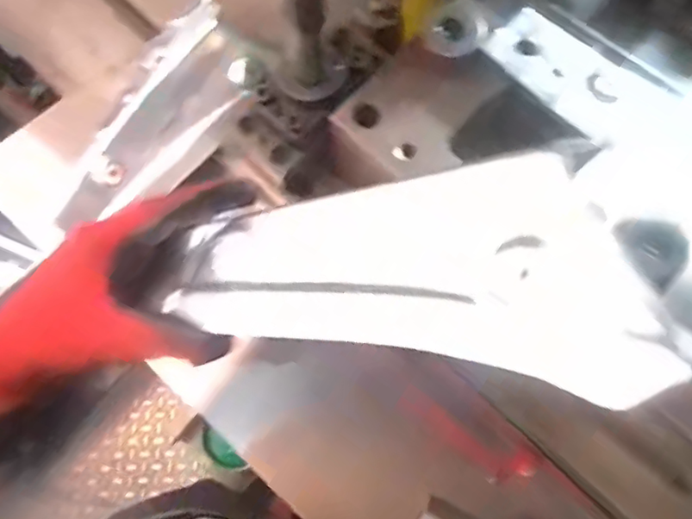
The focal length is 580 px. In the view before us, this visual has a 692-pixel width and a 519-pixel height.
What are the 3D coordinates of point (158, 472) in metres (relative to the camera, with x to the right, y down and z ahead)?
(-0.256, 0.291, 0.801)

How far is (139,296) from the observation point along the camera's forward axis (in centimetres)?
33.7

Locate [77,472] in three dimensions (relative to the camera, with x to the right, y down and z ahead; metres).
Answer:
(-0.356, 0.283, 0.784)

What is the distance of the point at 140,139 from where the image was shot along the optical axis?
2.039 feet

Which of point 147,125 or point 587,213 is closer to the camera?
point 587,213

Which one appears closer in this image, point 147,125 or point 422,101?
point 422,101

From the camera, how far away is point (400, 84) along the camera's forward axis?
42.4 centimetres

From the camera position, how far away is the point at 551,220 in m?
0.244

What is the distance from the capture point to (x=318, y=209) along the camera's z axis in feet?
1.074

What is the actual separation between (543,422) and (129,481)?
0.573 m

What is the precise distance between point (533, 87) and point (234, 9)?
0.455 m

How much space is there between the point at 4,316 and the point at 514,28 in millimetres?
393

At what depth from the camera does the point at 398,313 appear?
266 mm

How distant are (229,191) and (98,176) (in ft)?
1.096

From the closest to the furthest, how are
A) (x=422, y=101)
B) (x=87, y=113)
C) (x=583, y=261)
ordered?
(x=583, y=261) < (x=422, y=101) < (x=87, y=113)

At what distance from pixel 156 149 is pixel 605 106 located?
0.446 metres

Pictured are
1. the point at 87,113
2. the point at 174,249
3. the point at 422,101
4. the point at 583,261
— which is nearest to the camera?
the point at 583,261

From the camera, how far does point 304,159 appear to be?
0.492 meters

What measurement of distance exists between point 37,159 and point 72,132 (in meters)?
0.054

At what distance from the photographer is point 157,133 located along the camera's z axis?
2.053ft

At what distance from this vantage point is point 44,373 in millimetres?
337

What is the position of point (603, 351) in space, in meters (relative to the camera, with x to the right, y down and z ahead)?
(0.101, 0.036, 0.222)

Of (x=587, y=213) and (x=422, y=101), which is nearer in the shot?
(x=587, y=213)
